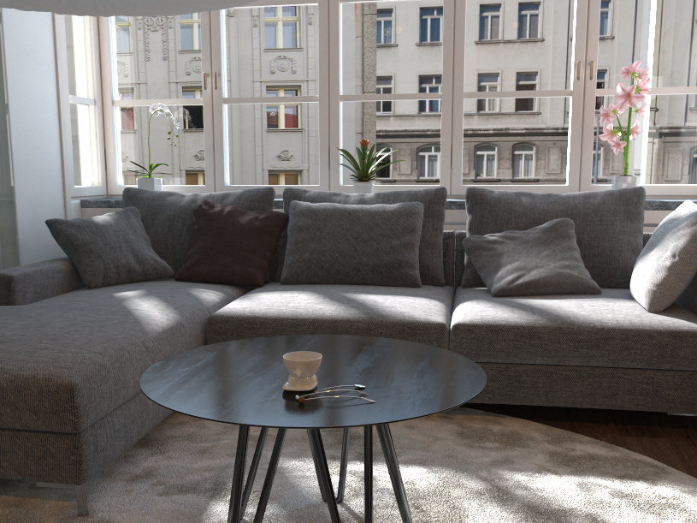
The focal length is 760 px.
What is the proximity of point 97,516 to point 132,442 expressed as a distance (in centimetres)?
32

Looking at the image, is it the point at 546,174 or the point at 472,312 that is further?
the point at 546,174

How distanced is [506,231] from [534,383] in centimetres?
92

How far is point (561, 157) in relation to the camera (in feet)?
181

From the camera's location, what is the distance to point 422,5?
5787 centimetres

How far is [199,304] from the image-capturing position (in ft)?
10.2

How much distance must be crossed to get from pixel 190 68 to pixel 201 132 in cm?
512

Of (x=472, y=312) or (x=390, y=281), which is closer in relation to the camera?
(x=472, y=312)

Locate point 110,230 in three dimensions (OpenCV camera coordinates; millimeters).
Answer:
(-1140, -147, 3608)

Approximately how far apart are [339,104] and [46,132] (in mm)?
1578

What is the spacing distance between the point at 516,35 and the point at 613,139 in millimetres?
55049

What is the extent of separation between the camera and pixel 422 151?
5907cm

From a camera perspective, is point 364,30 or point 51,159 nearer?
point 51,159

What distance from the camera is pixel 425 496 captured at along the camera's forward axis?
7.27ft

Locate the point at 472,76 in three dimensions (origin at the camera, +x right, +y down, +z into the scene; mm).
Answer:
(9196, -13691, 57233)

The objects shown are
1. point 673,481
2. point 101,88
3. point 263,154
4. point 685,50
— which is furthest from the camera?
point 263,154

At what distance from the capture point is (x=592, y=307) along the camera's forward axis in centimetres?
295

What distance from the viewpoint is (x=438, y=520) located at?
2065 millimetres

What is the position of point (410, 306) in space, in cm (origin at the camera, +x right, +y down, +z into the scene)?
(25, 18, 302)

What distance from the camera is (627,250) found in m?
3.47

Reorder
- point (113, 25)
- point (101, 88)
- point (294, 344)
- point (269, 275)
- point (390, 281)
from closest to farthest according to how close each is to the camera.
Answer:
point (294, 344) → point (390, 281) → point (269, 275) → point (101, 88) → point (113, 25)

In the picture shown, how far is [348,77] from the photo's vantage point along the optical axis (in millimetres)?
59265

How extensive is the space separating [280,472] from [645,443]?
1.31 metres
